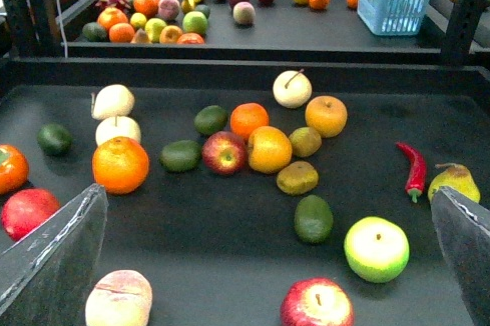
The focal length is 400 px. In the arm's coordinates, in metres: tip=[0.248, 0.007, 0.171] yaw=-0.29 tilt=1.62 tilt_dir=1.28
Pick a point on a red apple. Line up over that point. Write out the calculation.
Red apple: at (317, 311)
Spot straight below the gripper: below the picture
Offset right in the picture ≈ 0.073 m
Offset up in the picture ≈ 0.206 m
Picture right, in the arm's axes = (cos(yaw), sin(yaw)) = (cos(-0.29), sin(-0.29)) = (0.958, -0.286)
Picture up, in the arm's axes = (-sin(yaw), cos(yaw)) = (0.286, 0.958)
Move = offset right * picture right + offset up * picture up = 0.073 * (0.958, -0.286) + 0.206 * (0.286, 0.958) = (0.129, 0.176) m
Target = tip + move = (0.248, 0.007) + (0.129, 0.176) = (0.377, 0.183) m
Distance to move = sqrt(0.129^2 + 0.176^2) = 0.218 m
Lined up already (within 0.02 m)? 0.218 >= 0.02, so no
